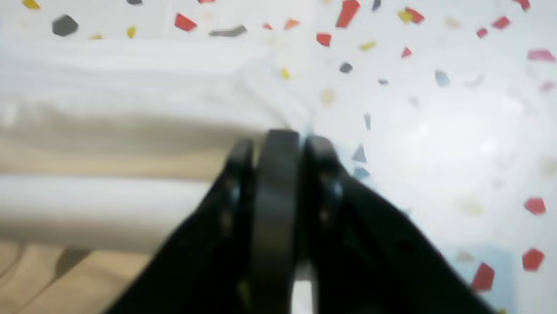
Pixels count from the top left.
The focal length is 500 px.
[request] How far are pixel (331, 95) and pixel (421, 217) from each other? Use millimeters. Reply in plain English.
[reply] Estimated: 76 mm.
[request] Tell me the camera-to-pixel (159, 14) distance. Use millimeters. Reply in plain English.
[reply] Approximately 280 mm.
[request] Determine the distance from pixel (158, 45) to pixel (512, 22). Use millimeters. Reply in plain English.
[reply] 189 mm or so.
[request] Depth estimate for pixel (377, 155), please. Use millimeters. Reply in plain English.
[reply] Looks like 240 mm.
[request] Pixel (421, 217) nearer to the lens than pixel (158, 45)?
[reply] Yes
